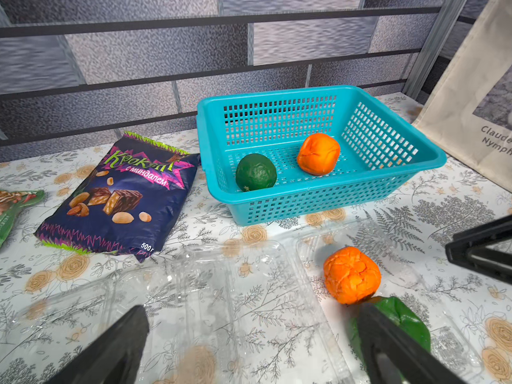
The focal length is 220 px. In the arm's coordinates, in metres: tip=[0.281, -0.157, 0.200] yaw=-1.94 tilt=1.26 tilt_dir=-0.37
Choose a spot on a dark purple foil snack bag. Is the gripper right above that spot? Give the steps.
Dark purple foil snack bag: pixel (125, 199)
Spot straight below the gripper: (246, 378)
Offset right in the picture ≈ -0.176 m
Offset up in the picture ≈ 0.181 m
Picture right, in the arm's axes = (cos(yaw), sin(yaw)) = (cos(-1.94), sin(-1.94)) = (-0.361, -0.933)
Picture up, in the arm's axes = (-sin(yaw), cos(yaw)) = (0.933, -0.361)
Move = offset right × picture right + offset up × picture up = -0.176 × (-0.361, -0.933) + 0.181 × (0.933, -0.361) = (0.232, 0.099) m
New position = tip + move = (0.281, -0.157) + (0.232, 0.099) = (0.513, -0.058) m
Distance to move = √(0.232² + 0.099²) = 0.252 m
Lined up (within 0.02 m)? 0.252 ≥ 0.02, so no
